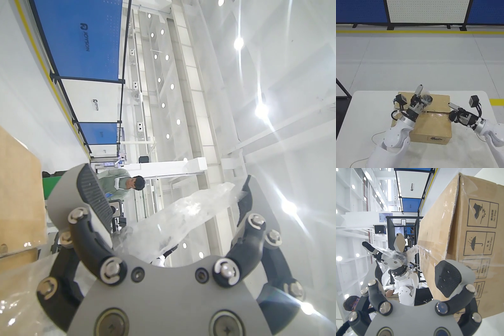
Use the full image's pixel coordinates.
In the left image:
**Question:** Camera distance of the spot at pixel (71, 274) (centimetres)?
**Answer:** Roughly 7.1 centimetres from the viewpoint.

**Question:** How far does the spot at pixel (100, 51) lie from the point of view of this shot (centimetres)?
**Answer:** It's about 205.7 centimetres away.

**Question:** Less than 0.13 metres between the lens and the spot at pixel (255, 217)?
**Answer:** Yes

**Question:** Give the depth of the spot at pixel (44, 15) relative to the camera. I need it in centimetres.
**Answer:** About 152.8 centimetres.

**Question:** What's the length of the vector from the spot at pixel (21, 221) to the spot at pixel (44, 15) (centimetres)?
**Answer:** About 255.7 centimetres.

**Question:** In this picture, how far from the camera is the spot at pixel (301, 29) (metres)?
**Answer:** Depth: 2.672 metres.

